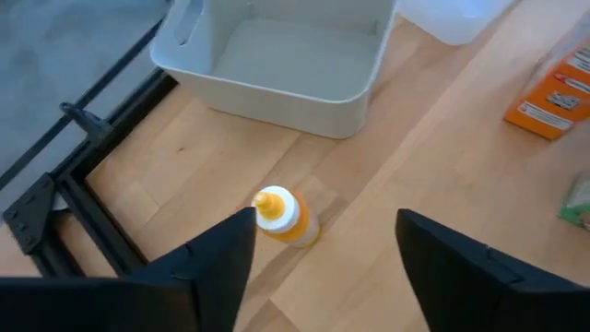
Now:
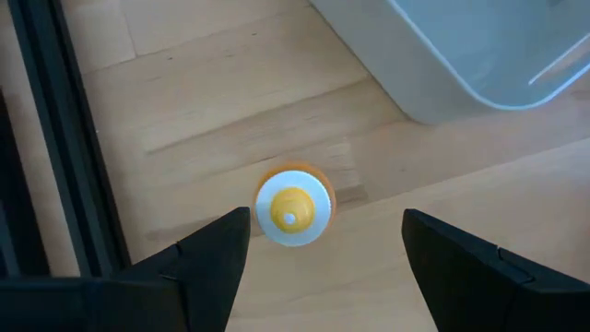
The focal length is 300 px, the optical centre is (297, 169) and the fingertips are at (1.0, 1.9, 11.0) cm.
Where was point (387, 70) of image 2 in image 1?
[303, 121]
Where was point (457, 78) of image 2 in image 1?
[327, 102]
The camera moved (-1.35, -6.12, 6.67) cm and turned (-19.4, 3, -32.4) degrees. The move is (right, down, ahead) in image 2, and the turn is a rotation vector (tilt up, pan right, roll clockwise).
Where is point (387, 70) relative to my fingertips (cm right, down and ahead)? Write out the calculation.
Match in image 1: (303, 121)
Lens distortion: small
Corrected for the turn = (303, 121) rotated by (19.4, -3, 32.4) degrees = (346, 20)
Disparity in y = 20 − 70 = -50 px
Pixels from centre = 20 − 169 = -149 px
Depth = (focal length × move down − pixels from centre × move ahead) / disparity = (300 × (-6.12) − (-149) × 6.67) / (-50) = (-1836 − (-993.83)) / (-50) = -842.17 / (-50) = 16.8 cm
Right of the camera = (x − centre x) × depth / focal length = (387 − 297) × 16.8 / 300 = 5.0 cm
Down from the camera = (y − centre y) × depth / focal length = (70 − 169) × 16.8 / 300 = -5.5 cm
Offset = (right, down, depth) − fingertips = (5.0, -5.5, 16.8) − (1.0, 1.9, 11.0) = (4.0, -7.4, 5.8) cm
Would closing now pinch that exact spot? no
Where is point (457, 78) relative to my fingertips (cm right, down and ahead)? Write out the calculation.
Match in image 1: (327, 102)
Lens distortion: small
Corrected for the turn = (327, 102) rotated by (19.4, -3, 32.4) degrees = (380, 16)
Disparity in x = 380 − 457 = -77 px
Pixels from centre = 380 − 297 = 83 px
Depth = (focal length × move right − pixels from centre × move ahead) / disparity = (300 × (-1.35) − 83 × 6.67) / (-77) = (-405 − 553.61) / (-77) = -958.61 / (-77) = 12.4 cm
Right of the camera = (x − centre x) × depth / focal length = (457 − 297) × 12.4 / 300 = 6.6 cm
Down from the camera = (y − centre y) × depth / focal length = (78 − 169) × 12.4 / 300 = -3.8 cm
Offset = (right, down, depth) − fingertips = (6.6, -3.8, 12.4) − (1.0, 1.9, 11.0) = (5.6, -5.7, 1.4) cm
Would closing now pinch that exact spot? no
